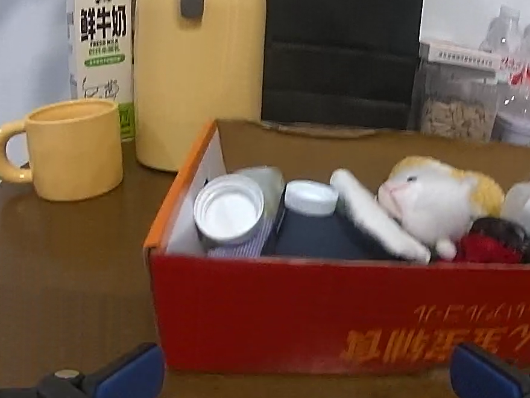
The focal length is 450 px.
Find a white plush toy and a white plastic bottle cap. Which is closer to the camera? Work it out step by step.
White plush toy: at (436, 200), depth ≈ 27.5 cm
White plastic bottle cap: at (309, 198), depth ≈ 24.4 cm
Compare the depths: 24.4 < 27.5
Closer: white plastic bottle cap
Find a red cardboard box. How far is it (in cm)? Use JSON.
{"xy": [225, 315], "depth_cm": 19.3}
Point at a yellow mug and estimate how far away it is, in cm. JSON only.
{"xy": [74, 146], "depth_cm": 35.4}
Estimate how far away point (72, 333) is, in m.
0.23
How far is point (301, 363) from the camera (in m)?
0.21
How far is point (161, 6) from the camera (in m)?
0.37
